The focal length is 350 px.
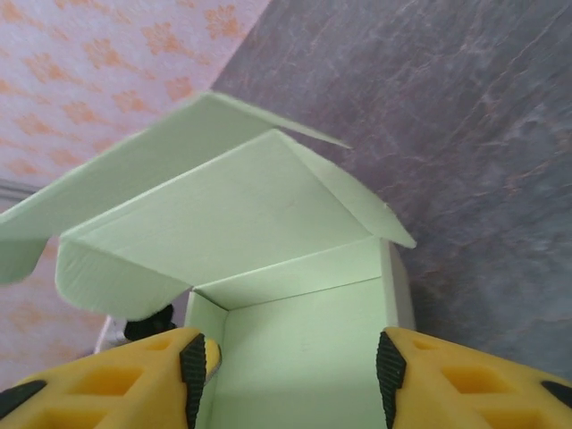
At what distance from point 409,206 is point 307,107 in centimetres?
16.8

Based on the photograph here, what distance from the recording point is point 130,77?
0.561m

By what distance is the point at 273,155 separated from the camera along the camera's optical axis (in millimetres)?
135

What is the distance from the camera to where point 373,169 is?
10.77 inches

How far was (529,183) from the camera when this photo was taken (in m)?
0.187

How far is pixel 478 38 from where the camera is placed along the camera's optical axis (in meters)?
0.227

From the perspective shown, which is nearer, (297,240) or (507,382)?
(507,382)

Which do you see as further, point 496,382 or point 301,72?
point 301,72

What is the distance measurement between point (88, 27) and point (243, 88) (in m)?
0.234

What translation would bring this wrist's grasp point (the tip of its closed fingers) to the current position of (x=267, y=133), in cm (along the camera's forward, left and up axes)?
(3.2, 0.8, 6.3)

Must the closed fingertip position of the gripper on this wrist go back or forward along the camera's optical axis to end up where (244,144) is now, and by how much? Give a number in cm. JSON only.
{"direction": "forward", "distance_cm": 3.6}

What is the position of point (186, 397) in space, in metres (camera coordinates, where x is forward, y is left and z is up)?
(0.079, 0.024, -0.042)

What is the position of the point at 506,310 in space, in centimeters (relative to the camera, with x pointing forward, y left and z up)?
(18.3, -11.5, -5.2)

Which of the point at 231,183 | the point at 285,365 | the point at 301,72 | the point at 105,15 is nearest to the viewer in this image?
the point at 231,183

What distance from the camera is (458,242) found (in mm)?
210

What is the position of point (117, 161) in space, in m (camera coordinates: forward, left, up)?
(0.125, 0.062, 0.018)

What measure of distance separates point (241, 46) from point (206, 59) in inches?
2.66

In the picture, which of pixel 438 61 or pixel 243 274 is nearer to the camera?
pixel 243 274

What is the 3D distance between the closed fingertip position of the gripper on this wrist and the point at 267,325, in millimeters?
157

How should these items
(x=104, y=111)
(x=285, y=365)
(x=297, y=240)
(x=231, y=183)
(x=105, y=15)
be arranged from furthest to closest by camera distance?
(x=104, y=111)
(x=105, y=15)
(x=285, y=365)
(x=297, y=240)
(x=231, y=183)

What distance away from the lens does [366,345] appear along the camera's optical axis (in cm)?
20.5

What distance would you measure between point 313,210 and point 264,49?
0.364 meters

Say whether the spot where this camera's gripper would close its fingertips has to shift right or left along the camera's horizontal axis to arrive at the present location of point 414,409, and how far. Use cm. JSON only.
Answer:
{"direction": "right", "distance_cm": 2.4}

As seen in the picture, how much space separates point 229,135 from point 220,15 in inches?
17.97

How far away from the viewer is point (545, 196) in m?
0.180

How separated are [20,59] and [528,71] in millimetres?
636

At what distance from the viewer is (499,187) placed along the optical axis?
0.198 m
